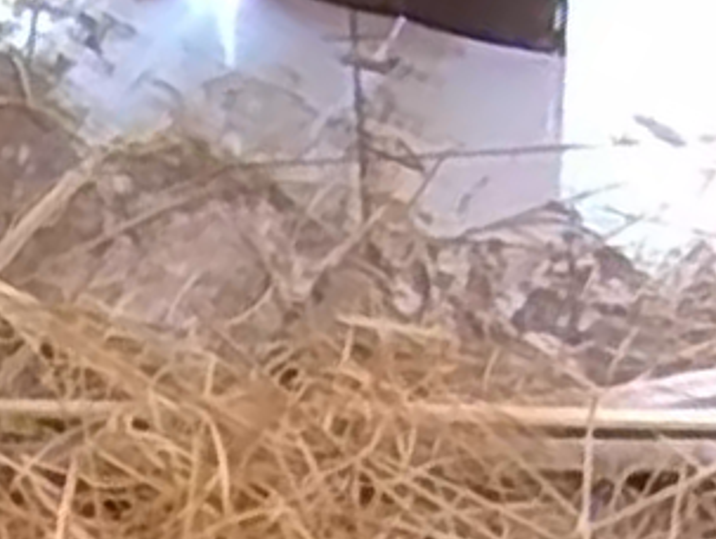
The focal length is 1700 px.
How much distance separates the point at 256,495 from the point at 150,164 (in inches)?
17.44

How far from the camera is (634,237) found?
1.360m

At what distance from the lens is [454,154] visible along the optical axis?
1445 millimetres

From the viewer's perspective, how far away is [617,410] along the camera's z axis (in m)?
1.179

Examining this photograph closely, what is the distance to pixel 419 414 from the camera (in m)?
1.149

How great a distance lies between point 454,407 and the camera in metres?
1.165

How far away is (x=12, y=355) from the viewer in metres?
1.163

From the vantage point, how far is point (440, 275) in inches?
52.70

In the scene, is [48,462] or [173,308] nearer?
[48,462]

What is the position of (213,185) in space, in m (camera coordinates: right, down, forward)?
(-0.119, -0.070, 1.403)

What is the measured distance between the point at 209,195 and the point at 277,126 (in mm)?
115

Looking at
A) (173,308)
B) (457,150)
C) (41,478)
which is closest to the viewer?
(41,478)

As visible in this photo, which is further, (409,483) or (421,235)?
(421,235)

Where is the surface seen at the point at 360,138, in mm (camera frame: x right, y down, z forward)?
(2, -112, 1451)

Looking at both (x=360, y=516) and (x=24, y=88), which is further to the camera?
(x=24, y=88)

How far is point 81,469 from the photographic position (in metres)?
1.053

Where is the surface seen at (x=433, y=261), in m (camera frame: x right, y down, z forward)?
(0.059, -0.007, 1.348)

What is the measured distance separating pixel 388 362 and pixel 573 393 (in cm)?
13.1

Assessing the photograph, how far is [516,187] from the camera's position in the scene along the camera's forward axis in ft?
4.629

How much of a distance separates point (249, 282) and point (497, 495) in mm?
310

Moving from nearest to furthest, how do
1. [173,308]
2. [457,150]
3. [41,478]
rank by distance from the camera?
[41,478] < [173,308] < [457,150]

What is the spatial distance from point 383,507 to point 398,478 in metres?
0.022

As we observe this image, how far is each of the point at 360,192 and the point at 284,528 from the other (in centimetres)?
38.7
